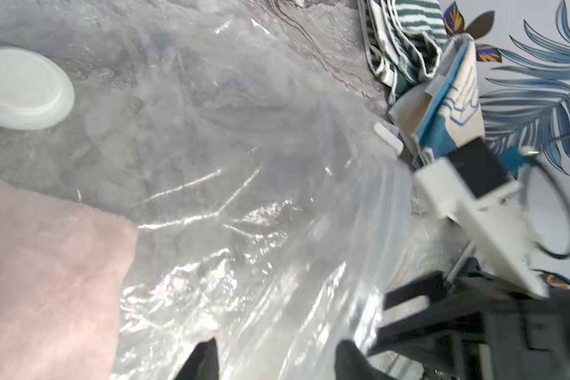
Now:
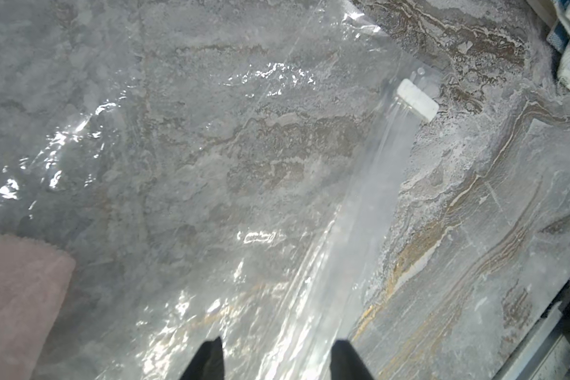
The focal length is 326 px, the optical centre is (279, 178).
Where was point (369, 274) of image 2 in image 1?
[312, 306]
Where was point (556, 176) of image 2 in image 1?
[415, 249]
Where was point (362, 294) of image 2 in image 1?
[307, 320]
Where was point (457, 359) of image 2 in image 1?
hidden
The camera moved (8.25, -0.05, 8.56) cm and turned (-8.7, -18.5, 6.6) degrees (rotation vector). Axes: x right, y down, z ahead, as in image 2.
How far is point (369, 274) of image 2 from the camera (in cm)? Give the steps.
Match in image 1: (312, 306)
Lens distortion: small, but non-square pixels can throw off triangulation
Estimated depth ≈ 20.9 cm
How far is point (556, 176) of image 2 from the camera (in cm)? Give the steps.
Match in image 1: (415, 249)
Lens distortion: small
Without the rotation = (415, 249) rotated by (8.7, 18.5, -6.6) degrees = (565, 182)
Shift in x = 565 - 556 = 9 px, too small to triangulate
Estimated depth ≈ 26.8 cm
